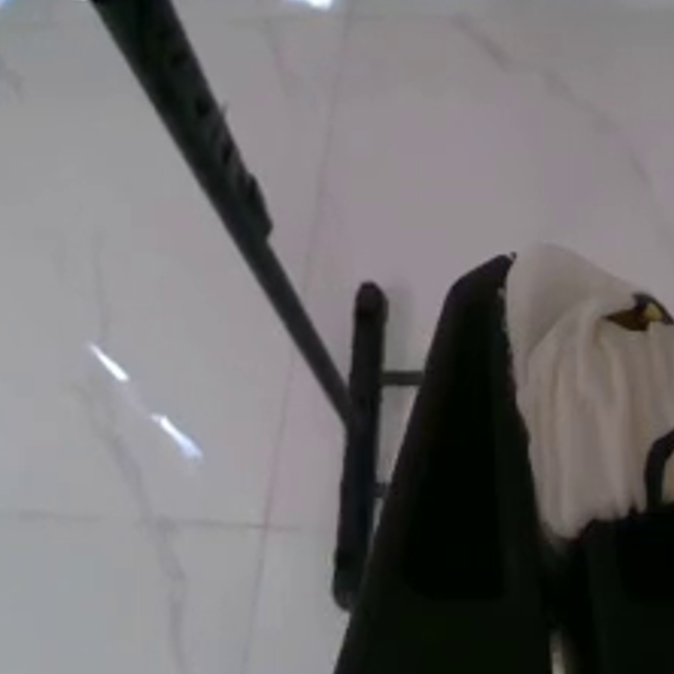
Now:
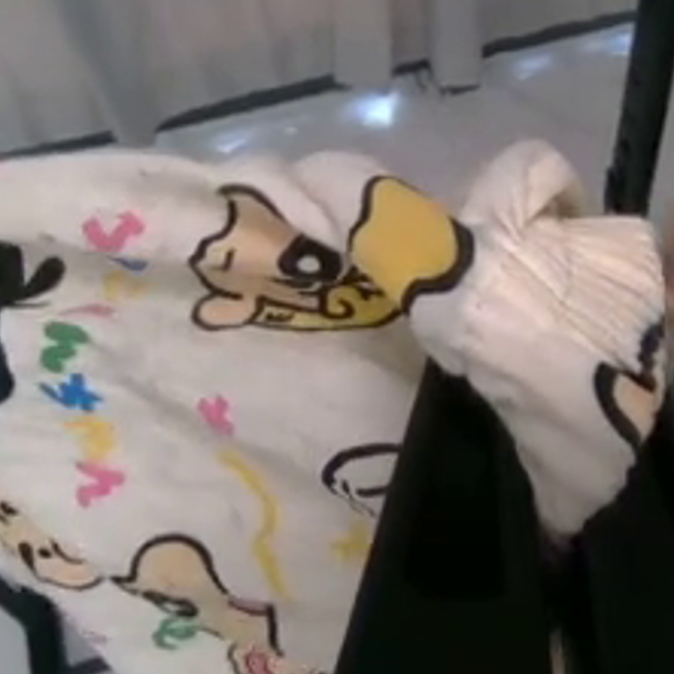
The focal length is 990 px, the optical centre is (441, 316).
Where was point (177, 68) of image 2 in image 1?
out of view
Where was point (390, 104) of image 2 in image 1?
out of view
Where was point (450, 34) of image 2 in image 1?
out of view
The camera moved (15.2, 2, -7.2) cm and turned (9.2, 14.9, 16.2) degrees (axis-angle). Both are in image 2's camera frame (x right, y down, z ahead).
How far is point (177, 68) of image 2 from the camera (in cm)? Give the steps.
Match in image 1: out of view, so can't triangulate
Estimated depth ≈ 157.5 cm
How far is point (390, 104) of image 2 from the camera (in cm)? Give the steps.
Match in image 1: out of view, so can't triangulate
Estimated depth ≈ 166.5 cm
